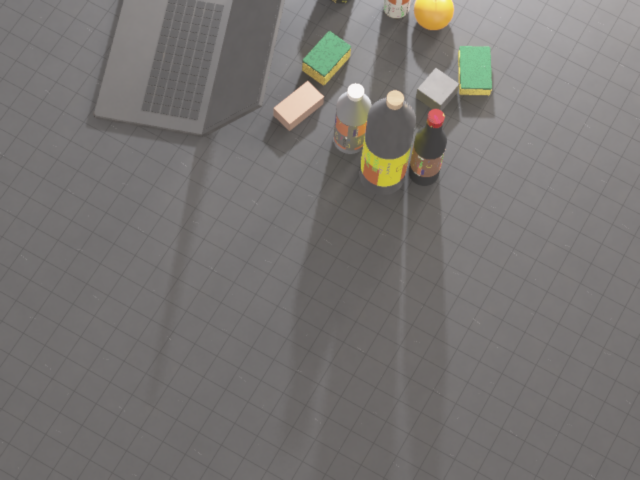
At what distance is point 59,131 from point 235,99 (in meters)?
0.356

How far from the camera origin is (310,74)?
3.259m

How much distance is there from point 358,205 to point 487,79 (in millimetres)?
368

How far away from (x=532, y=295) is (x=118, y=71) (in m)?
0.917

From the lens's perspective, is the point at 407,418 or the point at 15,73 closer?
the point at 407,418

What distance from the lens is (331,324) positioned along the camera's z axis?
120.53 inches

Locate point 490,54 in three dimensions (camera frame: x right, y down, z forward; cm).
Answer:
(33.8, -36.8, 327.1)

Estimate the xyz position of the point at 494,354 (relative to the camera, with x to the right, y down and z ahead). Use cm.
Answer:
(32.3, 21.2, 305.1)

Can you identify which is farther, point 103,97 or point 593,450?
point 103,97

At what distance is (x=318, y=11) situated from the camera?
3328mm

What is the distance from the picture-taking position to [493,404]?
9.883 feet

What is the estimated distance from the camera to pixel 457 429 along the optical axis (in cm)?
299.1

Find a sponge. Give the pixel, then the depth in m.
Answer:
[326,58], 3.239 m

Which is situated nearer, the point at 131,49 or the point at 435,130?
the point at 435,130

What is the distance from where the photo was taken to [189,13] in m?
3.299

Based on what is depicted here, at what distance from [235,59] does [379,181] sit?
37.4cm

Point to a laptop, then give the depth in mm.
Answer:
[188, 63], 3254 mm

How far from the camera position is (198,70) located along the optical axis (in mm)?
3248

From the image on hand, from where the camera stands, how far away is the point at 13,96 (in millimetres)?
3224
